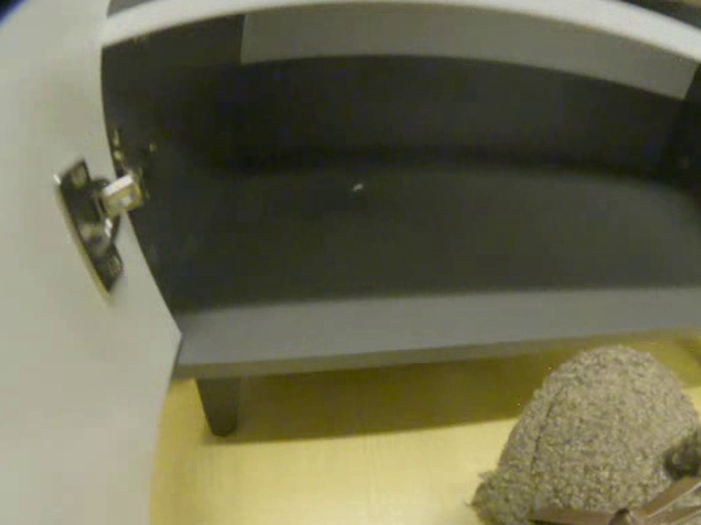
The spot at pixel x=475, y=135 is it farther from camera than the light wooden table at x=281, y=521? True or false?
True
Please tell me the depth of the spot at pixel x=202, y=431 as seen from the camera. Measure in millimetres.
363 mm
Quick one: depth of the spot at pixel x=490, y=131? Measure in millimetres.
535 mm
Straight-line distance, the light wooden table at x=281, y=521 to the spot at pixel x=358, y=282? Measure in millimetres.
226 mm
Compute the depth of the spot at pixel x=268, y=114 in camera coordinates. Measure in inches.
21.4 in
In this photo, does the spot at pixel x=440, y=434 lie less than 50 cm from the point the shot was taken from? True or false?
True
